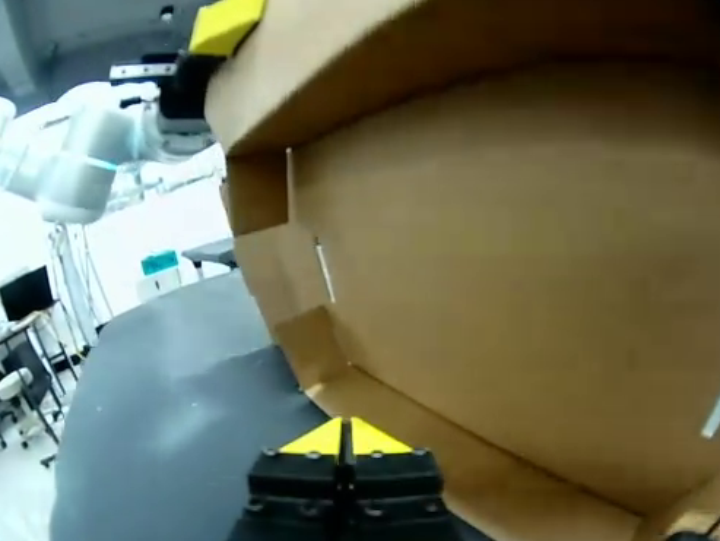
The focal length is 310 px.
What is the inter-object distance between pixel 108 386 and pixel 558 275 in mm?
322

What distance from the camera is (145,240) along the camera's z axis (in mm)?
2277

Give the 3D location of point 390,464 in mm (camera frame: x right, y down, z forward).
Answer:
(9, 54, 74)

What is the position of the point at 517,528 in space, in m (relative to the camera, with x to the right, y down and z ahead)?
(0.057, 0.086, 0.067)

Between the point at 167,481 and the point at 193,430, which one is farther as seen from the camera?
the point at 193,430

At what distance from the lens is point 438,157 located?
89mm

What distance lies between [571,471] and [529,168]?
10.7 centimetres

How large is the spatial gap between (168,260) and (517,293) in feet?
8.98

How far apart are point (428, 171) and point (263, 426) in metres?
0.15

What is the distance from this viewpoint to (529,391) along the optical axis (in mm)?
88

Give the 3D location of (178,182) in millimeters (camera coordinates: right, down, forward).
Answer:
(-1251, -655, 1818)

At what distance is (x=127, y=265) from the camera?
7.145ft

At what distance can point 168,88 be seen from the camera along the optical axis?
0.471 ft

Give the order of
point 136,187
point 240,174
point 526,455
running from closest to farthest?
point 526,455
point 240,174
point 136,187

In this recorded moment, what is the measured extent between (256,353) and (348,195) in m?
0.17

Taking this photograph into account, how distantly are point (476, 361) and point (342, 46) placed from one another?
109 mm

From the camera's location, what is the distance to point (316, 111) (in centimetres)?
9.2

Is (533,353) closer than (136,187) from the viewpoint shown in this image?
Yes

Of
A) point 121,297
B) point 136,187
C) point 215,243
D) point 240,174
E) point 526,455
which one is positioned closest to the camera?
point 526,455

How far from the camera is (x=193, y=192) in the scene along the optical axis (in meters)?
2.55

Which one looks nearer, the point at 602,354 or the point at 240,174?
the point at 602,354

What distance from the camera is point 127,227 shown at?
2150 millimetres

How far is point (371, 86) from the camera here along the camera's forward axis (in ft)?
0.25
